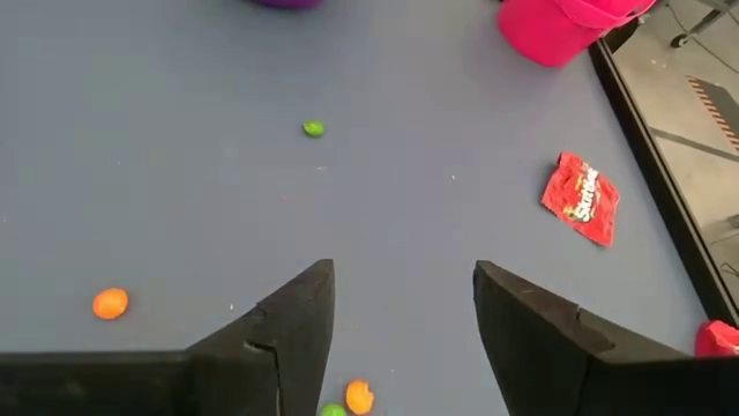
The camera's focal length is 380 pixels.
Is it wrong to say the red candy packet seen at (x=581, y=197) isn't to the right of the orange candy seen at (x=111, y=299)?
yes
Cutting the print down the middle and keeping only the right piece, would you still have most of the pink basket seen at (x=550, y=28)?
yes
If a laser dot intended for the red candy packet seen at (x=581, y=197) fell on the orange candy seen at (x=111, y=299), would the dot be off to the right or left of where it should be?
left
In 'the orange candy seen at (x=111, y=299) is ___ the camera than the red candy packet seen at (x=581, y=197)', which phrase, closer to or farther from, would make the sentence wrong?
farther from
